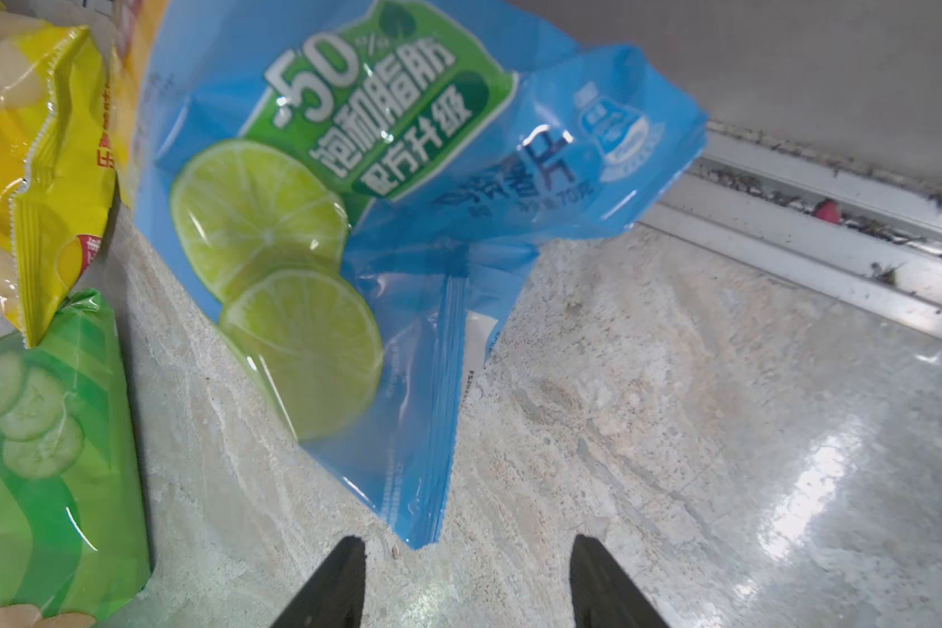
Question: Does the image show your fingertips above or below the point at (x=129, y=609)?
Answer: above

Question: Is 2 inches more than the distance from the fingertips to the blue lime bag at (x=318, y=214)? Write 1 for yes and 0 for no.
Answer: 0

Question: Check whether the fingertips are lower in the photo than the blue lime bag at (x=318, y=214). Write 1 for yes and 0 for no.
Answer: 1

